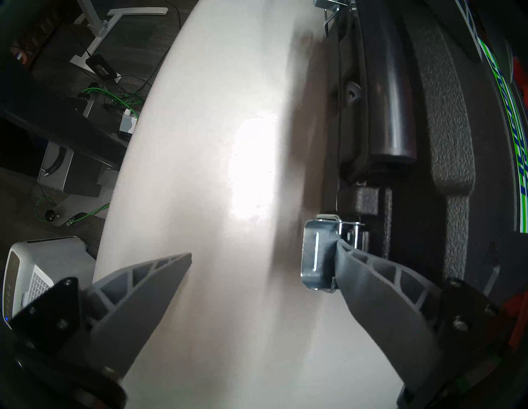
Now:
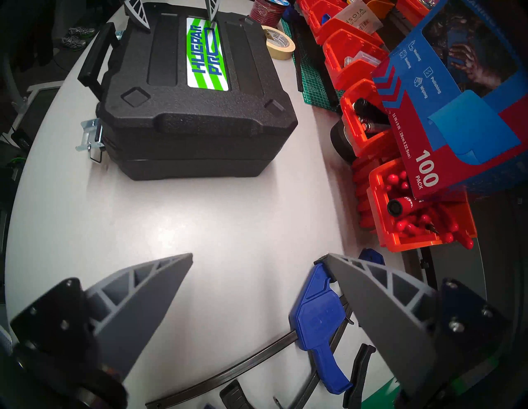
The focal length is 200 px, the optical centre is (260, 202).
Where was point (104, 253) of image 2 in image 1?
[269, 328]
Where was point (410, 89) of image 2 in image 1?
out of view
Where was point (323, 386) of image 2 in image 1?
out of view
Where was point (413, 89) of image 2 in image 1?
out of view
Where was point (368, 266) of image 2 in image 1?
on the gripper
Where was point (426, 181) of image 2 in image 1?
out of view
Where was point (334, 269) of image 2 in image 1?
on the gripper
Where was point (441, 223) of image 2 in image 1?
out of view
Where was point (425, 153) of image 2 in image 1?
out of view
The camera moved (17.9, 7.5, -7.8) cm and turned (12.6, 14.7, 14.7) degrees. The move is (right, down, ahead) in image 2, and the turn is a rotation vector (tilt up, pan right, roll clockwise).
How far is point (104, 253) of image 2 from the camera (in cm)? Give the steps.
Match in image 1: (269, 328)
Lens distortion: too large to triangulate
Depth by eye ≈ 20.6 cm
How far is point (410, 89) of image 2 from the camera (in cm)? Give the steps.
Match in image 1: out of view, so can't triangulate
Depth by eye ≈ 18.9 cm
